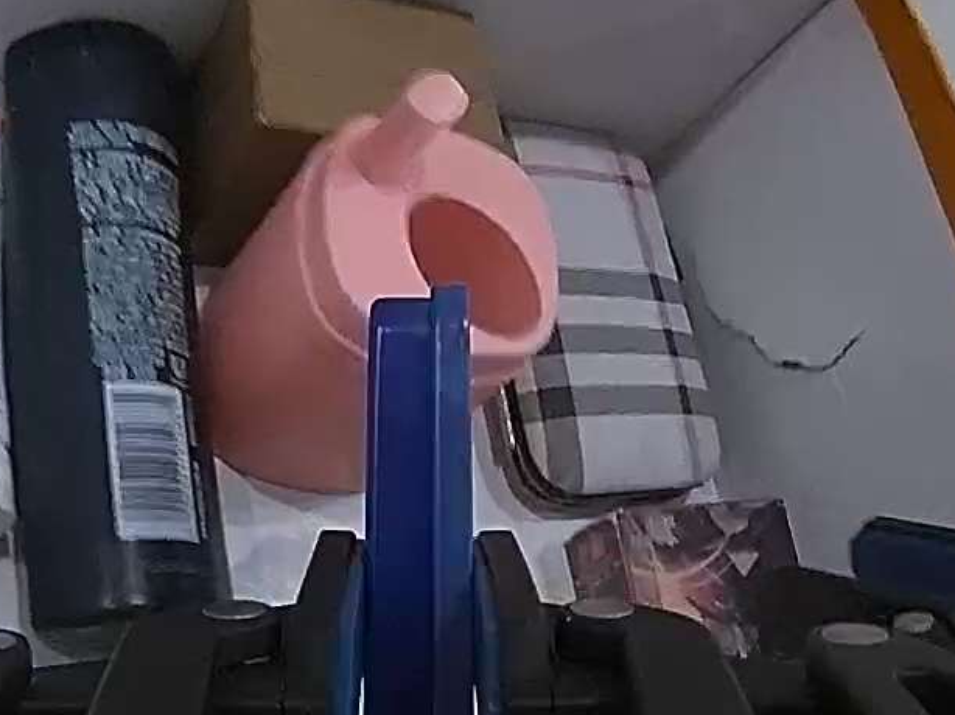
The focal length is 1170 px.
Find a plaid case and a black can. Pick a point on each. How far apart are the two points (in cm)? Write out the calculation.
Plaid case: pixel (613, 319), depth ≈ 29.5 cm
Black can: pixel (104, 306), depth ≈ 21.6 cm
Difference in the image plane ≈ 10.8 cm
Depth difference = 29.5 - 21.6 = 7.9 cm
Straight-line distance = √(difference in the image plane² + depth difference²) = √(10.8² + 7.9²) = 13.4 cm
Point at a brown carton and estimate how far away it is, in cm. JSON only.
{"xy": [339, 78], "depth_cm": 24.0}
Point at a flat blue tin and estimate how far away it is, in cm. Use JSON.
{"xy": [416, 571], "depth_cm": 12.9}
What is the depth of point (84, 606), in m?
0.20
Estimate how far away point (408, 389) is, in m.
0.14
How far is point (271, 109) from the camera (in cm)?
23.2
